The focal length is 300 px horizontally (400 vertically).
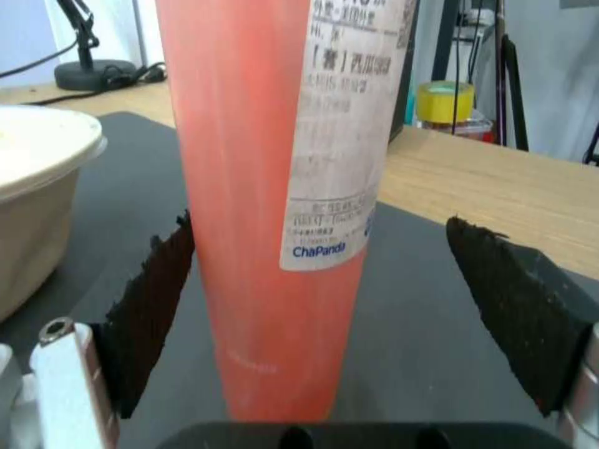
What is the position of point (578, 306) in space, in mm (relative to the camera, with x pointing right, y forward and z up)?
(68, 73, -15)

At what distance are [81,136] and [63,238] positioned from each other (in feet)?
0.161

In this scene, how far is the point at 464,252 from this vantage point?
110mm

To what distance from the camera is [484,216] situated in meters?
0.257

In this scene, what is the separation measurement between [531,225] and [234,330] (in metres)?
0.260

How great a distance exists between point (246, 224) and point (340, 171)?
2.5 centimetres

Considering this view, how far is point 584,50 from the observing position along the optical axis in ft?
5.892

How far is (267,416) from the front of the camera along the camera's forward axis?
10.5 centimetres

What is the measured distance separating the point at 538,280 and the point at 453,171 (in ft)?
0.906

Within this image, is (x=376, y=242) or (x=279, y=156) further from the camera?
(x=376, y=242)

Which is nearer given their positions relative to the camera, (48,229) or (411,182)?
(48,229)

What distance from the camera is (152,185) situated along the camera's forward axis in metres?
0.279

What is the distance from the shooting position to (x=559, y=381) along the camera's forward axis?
7.3 cm

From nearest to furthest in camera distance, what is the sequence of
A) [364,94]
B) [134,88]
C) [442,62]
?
[364,94], [134,88], [442,62]

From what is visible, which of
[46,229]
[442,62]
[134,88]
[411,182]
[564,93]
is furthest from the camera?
[564,93]

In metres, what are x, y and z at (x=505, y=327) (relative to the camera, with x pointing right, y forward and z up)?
(0.062, 0.091, -0.024)

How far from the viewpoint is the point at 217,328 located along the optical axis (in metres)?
0.099

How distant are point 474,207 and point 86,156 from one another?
292mm

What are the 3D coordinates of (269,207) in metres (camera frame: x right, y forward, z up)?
(-0.007, 0.071, 0.003)

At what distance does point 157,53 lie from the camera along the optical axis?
746mm

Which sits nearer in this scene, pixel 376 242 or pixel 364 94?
pixel 364 94

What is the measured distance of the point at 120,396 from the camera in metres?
0.074

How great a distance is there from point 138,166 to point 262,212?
0.942ft
